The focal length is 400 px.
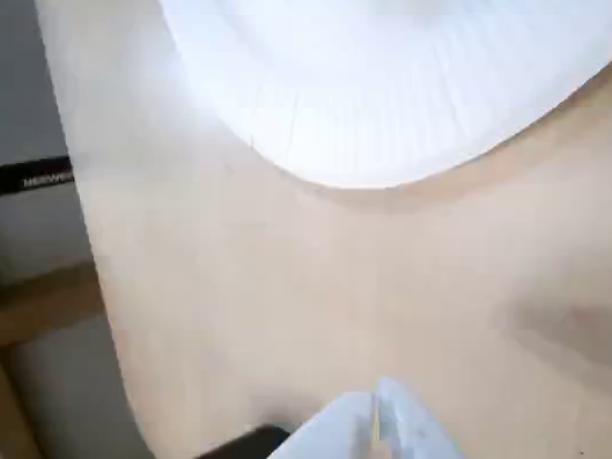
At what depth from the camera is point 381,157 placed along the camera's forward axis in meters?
0.103

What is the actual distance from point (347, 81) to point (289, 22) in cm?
2.9

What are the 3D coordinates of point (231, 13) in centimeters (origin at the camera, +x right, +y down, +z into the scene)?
(-2.5, -7.2, 13.6)

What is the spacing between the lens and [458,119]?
0.088 meters

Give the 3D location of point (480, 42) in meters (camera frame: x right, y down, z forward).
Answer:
(0.034, -0.037, 0.084)

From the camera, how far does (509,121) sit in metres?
0.081

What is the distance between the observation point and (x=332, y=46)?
4.48 inches

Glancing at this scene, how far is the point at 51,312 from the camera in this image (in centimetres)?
59.7

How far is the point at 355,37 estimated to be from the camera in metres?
0.108

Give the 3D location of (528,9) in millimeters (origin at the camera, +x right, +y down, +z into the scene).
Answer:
(40, -39, 77)

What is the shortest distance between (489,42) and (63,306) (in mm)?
689

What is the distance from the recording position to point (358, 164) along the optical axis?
10.8 centimetres

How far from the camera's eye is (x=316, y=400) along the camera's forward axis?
0.168m

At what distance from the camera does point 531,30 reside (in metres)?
0.077
